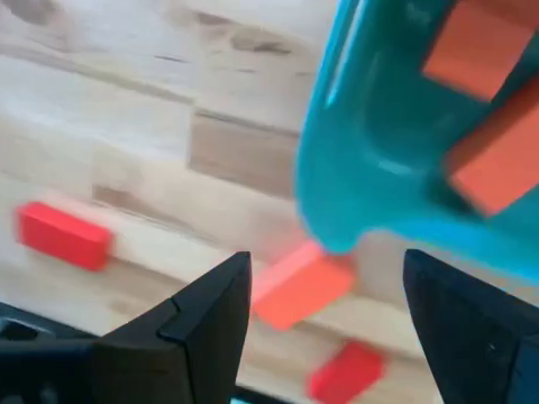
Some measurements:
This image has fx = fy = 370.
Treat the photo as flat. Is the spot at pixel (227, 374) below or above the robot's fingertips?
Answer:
below
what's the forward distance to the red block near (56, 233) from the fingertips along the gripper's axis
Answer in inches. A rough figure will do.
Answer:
approx. 5 inches
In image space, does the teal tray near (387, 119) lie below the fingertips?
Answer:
no
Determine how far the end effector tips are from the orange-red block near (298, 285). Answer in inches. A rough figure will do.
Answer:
approx. 4 inches
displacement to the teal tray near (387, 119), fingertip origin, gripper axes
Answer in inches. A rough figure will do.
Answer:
1 inch right, 1 inch up, 4 inches forward
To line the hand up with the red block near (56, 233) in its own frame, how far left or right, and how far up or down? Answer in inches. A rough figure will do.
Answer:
7 inches left and 2 inches down
